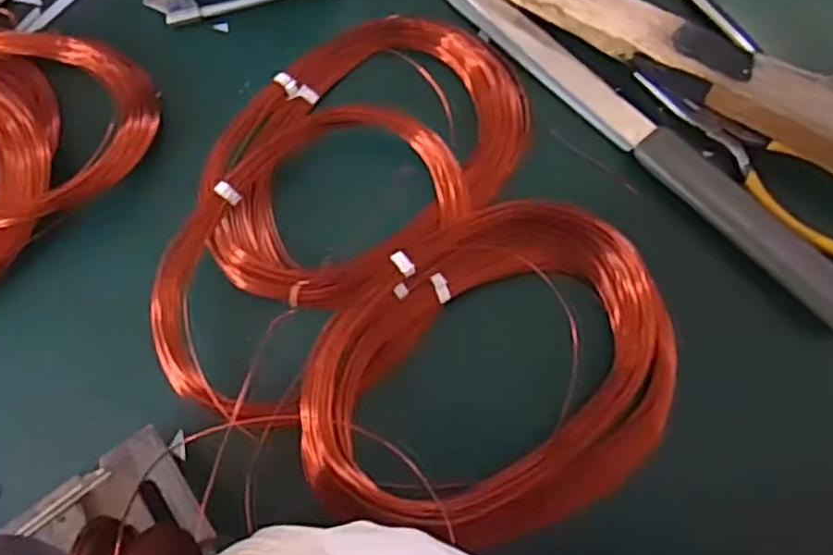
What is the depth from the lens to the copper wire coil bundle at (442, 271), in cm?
32.7
